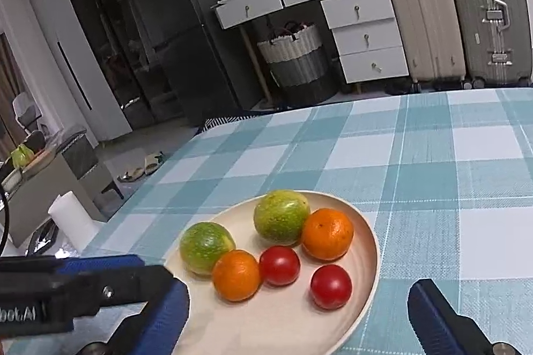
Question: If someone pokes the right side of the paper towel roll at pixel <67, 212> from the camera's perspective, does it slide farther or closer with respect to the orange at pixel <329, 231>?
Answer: farther

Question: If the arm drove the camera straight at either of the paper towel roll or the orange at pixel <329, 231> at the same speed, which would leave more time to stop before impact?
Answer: the paper towel roll

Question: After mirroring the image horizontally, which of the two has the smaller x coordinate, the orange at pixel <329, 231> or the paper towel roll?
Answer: the orange

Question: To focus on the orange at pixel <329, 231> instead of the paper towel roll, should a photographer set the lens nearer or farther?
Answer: nearer

